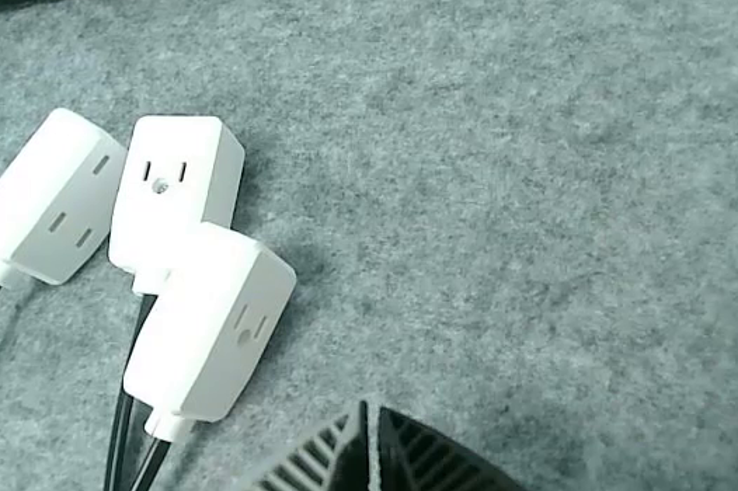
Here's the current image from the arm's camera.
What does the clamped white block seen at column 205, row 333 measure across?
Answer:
around 3.1 centimeters
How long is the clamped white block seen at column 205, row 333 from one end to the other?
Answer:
around 5.6 centimeters
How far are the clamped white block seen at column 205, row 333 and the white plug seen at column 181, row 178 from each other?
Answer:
around 5.7 centimeters
